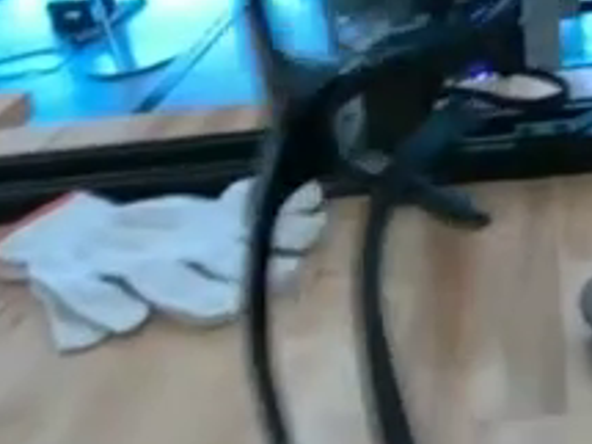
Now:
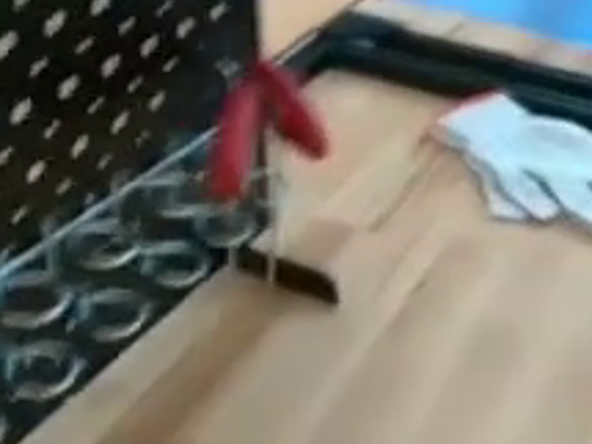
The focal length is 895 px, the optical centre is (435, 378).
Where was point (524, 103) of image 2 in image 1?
[109, 193]
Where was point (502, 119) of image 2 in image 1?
[77, 223]
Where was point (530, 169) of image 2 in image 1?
[104, 272]
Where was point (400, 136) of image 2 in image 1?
out of view
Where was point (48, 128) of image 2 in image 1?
out of view
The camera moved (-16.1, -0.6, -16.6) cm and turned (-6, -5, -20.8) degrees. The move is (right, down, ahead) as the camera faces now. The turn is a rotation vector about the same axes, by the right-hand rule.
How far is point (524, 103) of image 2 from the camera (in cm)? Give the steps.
Same point in image 1: (109, 193)
Lens distortion: small
Corrected for the turn = (109, 193) rotated by (6, 5, 20.8) degrees = (288, 8)
Shift in x = 288 − 524 = -236 px
Pixels from centre = 288 − 435 = -147 px
Depth = (focal length × move right − pixels from centre × move ahead) ÷ shift = (895 × (-16.1) − (-147) × (-16.6)) ÷ (-236) = (-14409.5 − 2440.2) ÷ (-236) = -16849.7 ÷ (-236) = 71.4 cm
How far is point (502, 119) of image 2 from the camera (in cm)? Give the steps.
Same point in image 1: (77, 223)
Lens distortion: small
Corrected for the turn = (77, 223) rotated by (6, 5, 20.8) degrees = (248, 27)
Shift in x = 248 − 502 = -254 px
Pixels from centre = 248 − 435 = -187 px
Depth = (focal length × move right − pixels from centre × move ahead) ÷ shift = (895 × (-16.1) − (-187) × (-16.6)) ÷ (-254) = (-14409.5 − 3104.2) ÷ (-254) = -17513.7 ÷ (-254) = 69.0 cm
